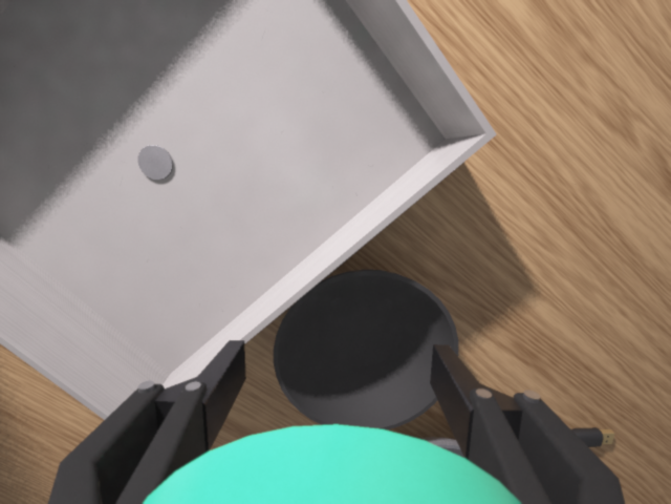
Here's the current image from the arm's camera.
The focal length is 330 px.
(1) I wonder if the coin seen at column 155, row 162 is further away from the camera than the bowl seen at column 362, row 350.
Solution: no
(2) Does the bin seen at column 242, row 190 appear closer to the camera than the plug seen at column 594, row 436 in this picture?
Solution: yes
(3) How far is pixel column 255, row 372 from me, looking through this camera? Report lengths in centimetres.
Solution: ~26.4 cm
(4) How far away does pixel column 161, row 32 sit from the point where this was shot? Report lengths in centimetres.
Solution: ~19.3 cm
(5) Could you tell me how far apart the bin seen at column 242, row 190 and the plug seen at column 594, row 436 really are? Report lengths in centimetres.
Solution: ~35.1 cm
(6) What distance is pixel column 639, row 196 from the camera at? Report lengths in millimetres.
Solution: ~233 mm
